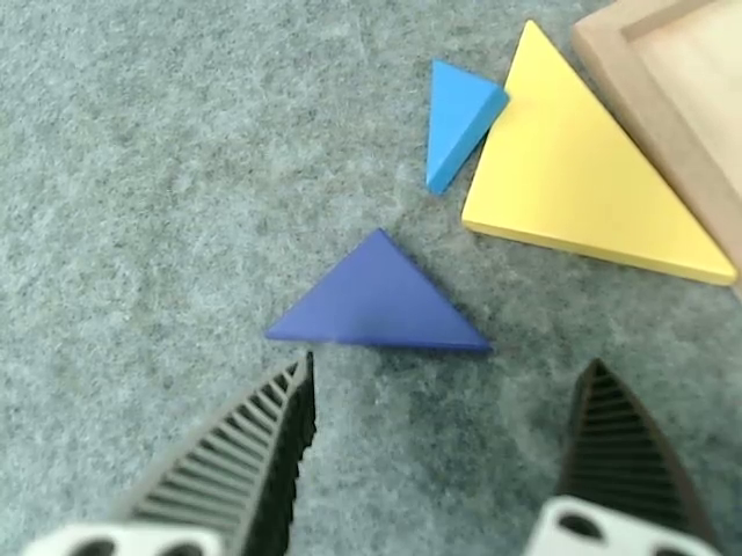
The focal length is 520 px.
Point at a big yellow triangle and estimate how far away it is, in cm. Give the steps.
Position in the image: (562, 180)
Endpoints: (522, 240), (636, 147)
Apparent span = sqrt((636 - 522)^2 + (240 - 147)^2) = 147 px
Physical span: about 3.9 cm
Distance = focal length * physical span / apparent span = 520 * 3.9 / 147 = 13.8 cm
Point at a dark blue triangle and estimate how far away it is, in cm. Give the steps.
Position in the image: (375, 300)
Endpoints: (378, 345), (385, 233)
Apparent span = sqrt((385 - 378)^2 + (345 - 233)^2) = 112 px
Physical span: about 3.3 cm
Distance = focal length * physical span / apparent span = 520 * 3.3 / 112 = 15.3 cm
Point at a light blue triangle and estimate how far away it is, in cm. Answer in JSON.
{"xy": [467, 101], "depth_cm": 15.7}
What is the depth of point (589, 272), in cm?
14.3
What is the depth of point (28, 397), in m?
0.193
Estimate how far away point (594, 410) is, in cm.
10.1
